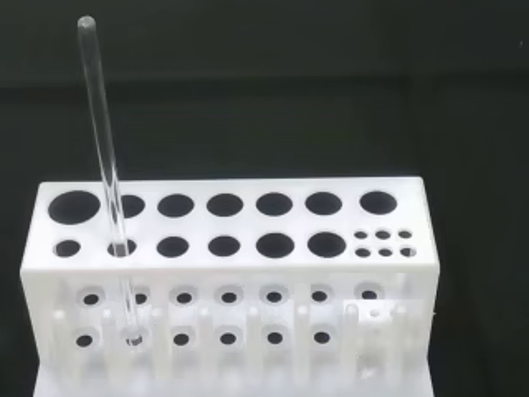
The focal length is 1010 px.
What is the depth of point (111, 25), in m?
0.869
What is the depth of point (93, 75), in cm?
46.4
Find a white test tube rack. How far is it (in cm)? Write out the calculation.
Pixel: (288, 290)
Endpoints: (27, 298), (435, 293)
Apparent size = sqrt((435 - 27)^2 + (298 - 293)^2) = 408 px
Physical size: about 22.6 cm
Depth = focal length * physical size / apparent size = 1010 * 22.6 / 408 = 55.9 cm
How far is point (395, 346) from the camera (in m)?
0.571
